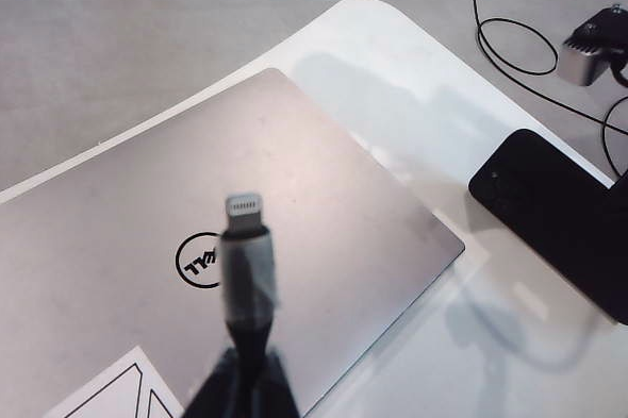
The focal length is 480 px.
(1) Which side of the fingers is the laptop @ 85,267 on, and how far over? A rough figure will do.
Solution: left 126 millimetres
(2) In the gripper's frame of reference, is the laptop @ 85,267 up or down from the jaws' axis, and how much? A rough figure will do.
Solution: down 122 millimetres
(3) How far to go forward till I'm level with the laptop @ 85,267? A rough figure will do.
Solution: 174 millimetres
